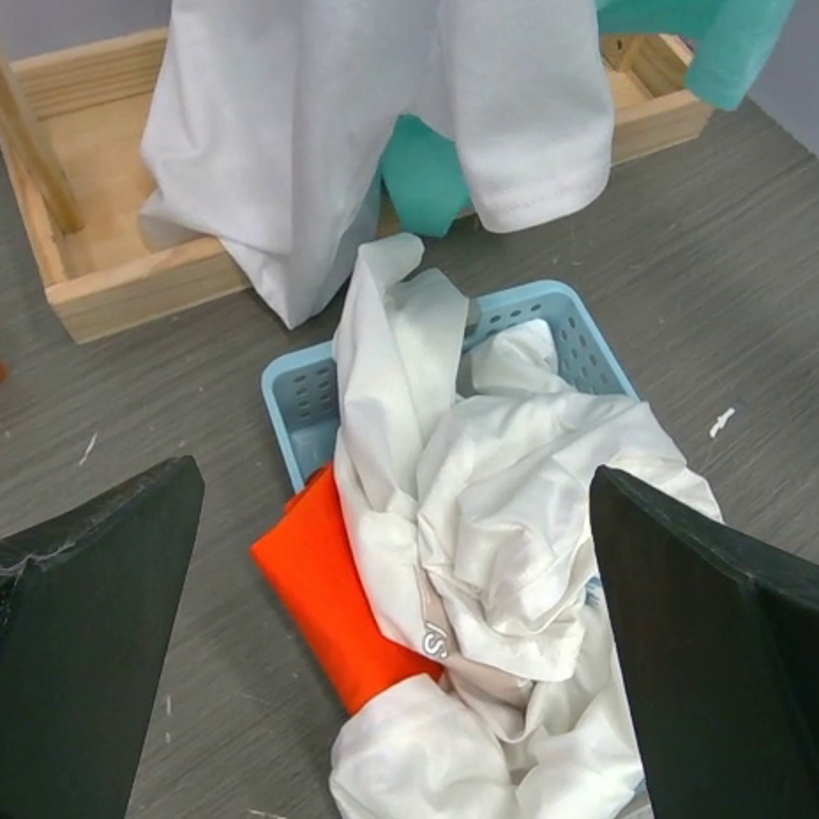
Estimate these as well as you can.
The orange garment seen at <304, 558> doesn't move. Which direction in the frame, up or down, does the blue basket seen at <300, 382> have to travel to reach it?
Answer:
Down.
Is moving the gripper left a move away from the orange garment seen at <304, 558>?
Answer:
No.
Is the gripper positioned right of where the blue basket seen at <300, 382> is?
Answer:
Yes.
